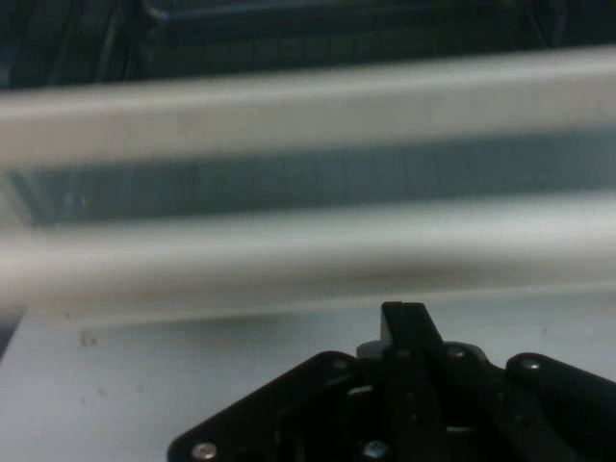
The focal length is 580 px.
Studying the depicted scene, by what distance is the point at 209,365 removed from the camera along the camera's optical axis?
0.411m

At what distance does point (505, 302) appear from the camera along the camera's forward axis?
0.431 metres

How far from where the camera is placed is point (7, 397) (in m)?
0.406

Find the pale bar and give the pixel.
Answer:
[308,263]

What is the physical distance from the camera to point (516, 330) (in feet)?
1.364

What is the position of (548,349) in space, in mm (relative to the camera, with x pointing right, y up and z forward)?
(165, -83, 405)

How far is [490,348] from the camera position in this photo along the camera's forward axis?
0.407 meters

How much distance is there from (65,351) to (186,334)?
0.285 ft

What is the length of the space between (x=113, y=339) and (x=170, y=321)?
4.3 cm

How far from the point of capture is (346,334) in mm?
420

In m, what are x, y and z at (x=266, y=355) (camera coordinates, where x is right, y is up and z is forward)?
(-0.030, -0.089, 0.412)

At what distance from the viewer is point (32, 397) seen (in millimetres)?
405

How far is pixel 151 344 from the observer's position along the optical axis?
0.425m

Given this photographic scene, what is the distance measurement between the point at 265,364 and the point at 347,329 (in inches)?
2.54

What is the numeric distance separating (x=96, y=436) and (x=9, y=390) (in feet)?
0.256
